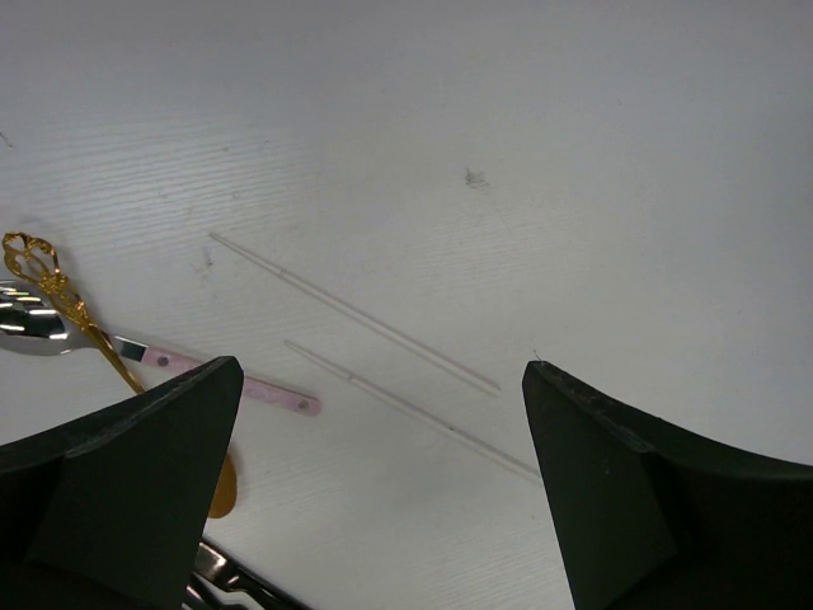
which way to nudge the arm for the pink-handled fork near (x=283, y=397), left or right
Left

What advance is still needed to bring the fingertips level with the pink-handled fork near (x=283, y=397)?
Approx. 0.085 metres

